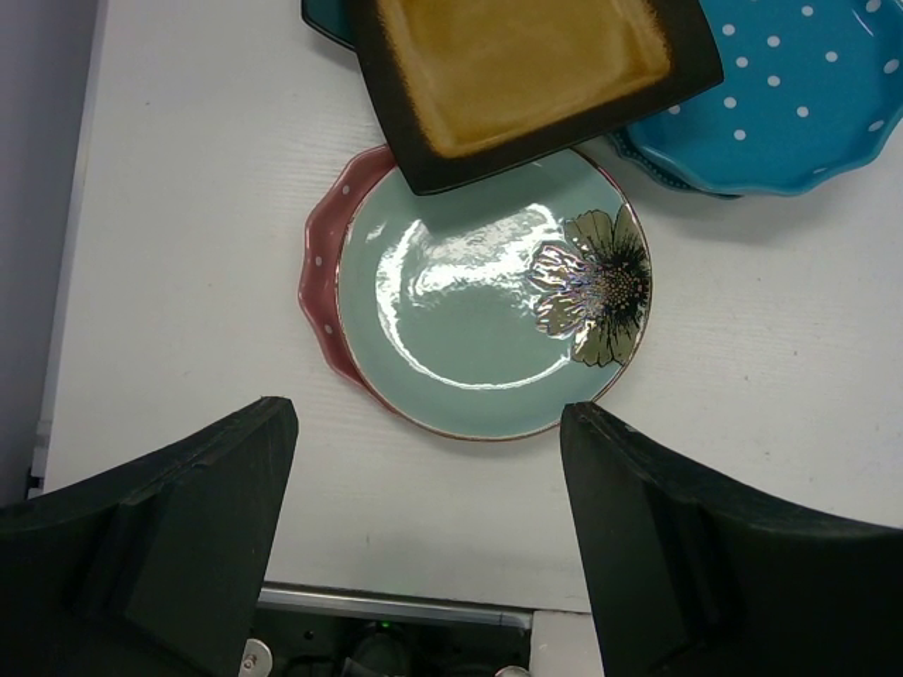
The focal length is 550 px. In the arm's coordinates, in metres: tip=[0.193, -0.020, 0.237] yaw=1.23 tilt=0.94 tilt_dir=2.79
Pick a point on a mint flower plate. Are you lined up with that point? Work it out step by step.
Mint flower plate: pixel (484, 303)
Going straight down, the gripper lands at: (431, 392)
Offset right in the picture ≈ 0.033 m
Offset up in the picture ≈ 0.056 m
Picture right, in the arm's axes = (cos(yaw), sin(yaw)) = (cos(1.23), sin(1.23)) = (0.334, 0.942)
Picture up, in the arm's axes = (-sin(yaw), cos(yaw)) = (-0.942, 0.334)
Move = offset right × picture right + offset up × picture up = 0.033 × (0.334, 0.942) + 0.056 × (-0.942, 0.334) = (-0.042, 0.050) m
New position = tip + move = (0.193, -0.020) + (-0.042, 0.050) = (0.151, 0.030) m
Length of the move = √((-0.042)² + 0.050²) = 0.065 m
Lined up (within 0.02 m)? 0.065 ≥ 0.02, so no
